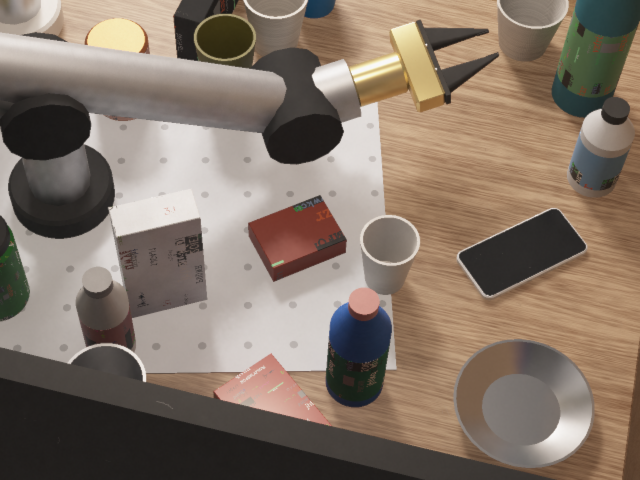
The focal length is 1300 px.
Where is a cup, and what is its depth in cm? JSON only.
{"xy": [388, 248], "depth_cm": 146.9}
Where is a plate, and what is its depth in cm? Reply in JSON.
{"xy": [524, 403], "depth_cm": 139.8}
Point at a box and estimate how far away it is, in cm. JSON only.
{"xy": [297, 238], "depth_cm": 146.8}
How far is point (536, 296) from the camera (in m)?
1.475
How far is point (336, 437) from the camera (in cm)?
79.5
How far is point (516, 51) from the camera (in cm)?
164.4
